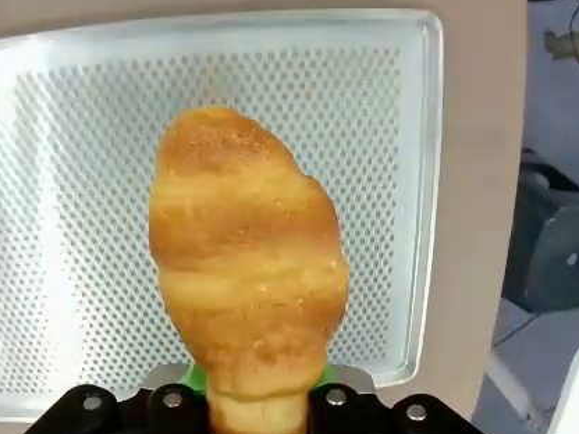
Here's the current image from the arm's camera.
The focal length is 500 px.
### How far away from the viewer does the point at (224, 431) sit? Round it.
The camera is 4 in from the point at (224, 431).

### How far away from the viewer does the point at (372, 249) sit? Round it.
The camera is 15 in from the point at (372, 249).

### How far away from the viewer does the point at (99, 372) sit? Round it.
The camera is 15 in from the point at (99, 372).

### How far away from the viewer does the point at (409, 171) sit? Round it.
The camera is 15 in from the point at (409, 171).

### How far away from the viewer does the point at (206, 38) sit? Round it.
The camera is 12 in from the point at (206, 38).

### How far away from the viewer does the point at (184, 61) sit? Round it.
The camera is 12 in from the point at (184, 61).

